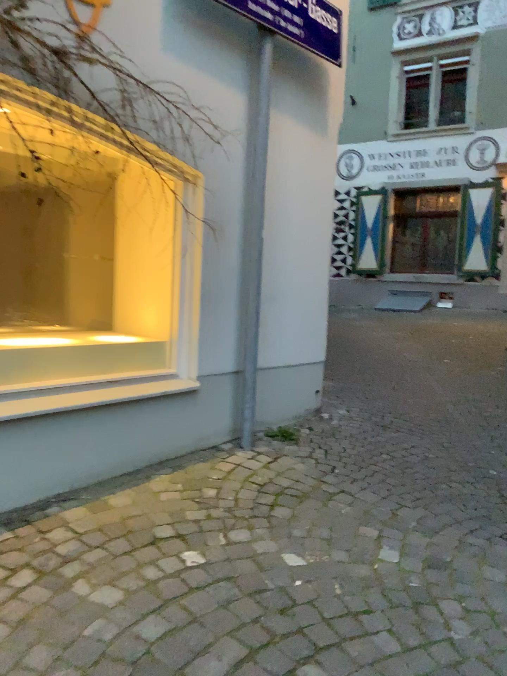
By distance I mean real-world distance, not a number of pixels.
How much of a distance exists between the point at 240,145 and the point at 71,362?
148cm

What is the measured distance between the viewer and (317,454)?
3.31 m

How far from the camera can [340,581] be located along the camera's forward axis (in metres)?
2.04

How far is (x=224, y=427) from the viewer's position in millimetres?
3336

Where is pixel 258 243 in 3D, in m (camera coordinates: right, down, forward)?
(0.04, -0.51, 3.24)

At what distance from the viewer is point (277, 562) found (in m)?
2.14

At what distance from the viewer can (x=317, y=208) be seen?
3.73m

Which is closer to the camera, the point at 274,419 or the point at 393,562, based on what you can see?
the point at 393,562

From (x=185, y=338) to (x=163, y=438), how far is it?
556mm

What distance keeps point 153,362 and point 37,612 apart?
1500 millimetres

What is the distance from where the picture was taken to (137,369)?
2973 mm

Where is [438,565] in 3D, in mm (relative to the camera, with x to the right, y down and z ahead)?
(734, 926, 2211)

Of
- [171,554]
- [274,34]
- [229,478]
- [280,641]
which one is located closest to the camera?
[280,641]

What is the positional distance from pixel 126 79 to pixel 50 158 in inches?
17.6

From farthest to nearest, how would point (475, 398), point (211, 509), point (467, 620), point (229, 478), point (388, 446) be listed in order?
point (475, 398) > point (388, 446) > point (229, 478) > point (211, 509) > point (467, 620)

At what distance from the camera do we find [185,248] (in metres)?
2.90

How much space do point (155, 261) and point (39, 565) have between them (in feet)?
5.59

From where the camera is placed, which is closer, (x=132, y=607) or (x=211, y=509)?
(x=132, y=607)

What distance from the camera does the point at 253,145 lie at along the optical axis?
10.2 ft

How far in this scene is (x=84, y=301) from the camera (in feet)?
15.1

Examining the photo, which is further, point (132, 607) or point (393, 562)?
point (393, 562)

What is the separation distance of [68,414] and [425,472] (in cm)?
196

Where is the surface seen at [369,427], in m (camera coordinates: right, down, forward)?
(0.82, 0.68, 3.93)
